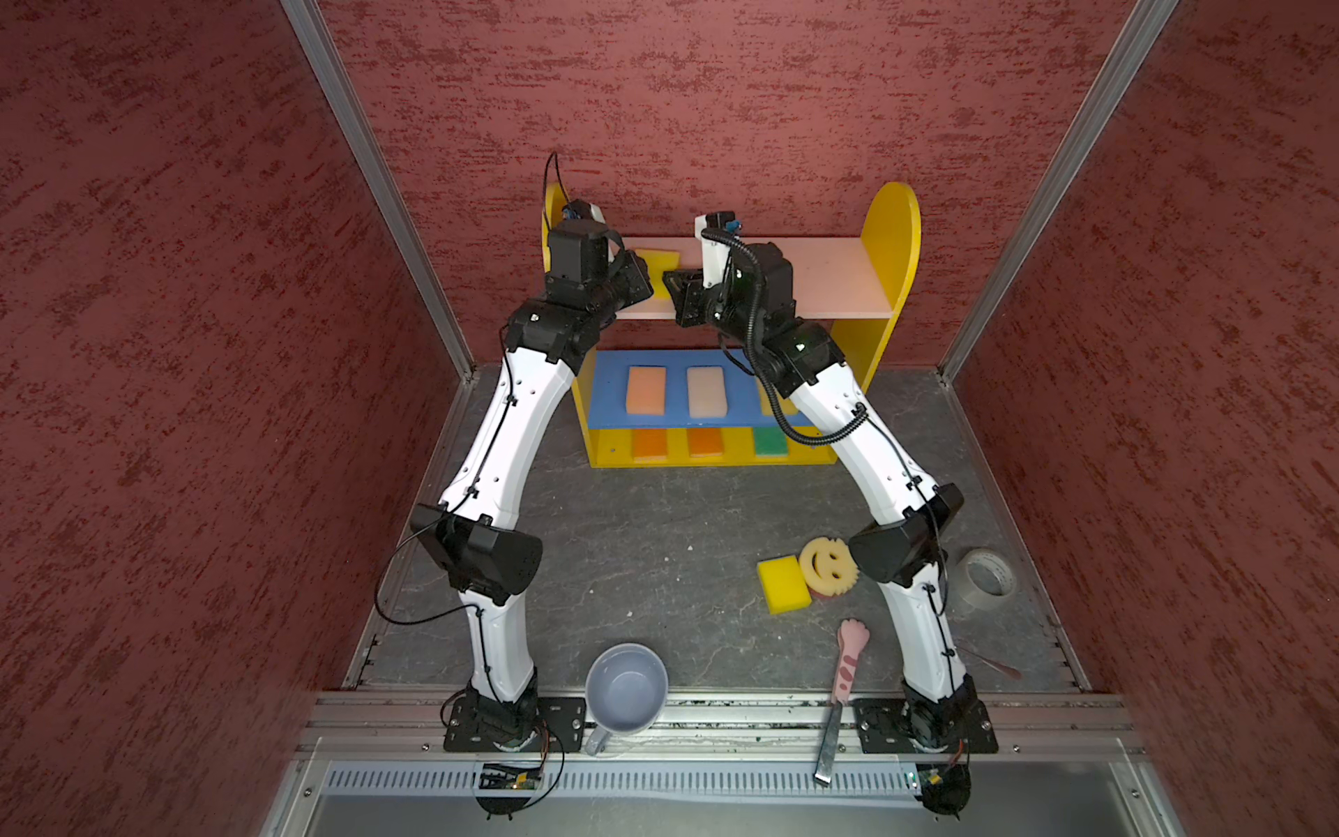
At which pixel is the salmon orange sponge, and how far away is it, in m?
(647, 386), 0.972 m
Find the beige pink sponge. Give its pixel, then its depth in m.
(708, 397), 0.975 m
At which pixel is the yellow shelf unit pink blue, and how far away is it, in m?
(638, 406), 0.947 m
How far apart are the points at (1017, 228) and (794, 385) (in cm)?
73.9
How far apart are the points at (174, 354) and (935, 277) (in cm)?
122.9
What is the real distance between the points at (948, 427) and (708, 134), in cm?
80.2
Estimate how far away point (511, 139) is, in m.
0.859
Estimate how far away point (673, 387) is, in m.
0.982
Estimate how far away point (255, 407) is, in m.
0.660
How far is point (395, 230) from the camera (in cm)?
96.5
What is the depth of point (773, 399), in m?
0.566
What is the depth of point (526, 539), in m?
0.522
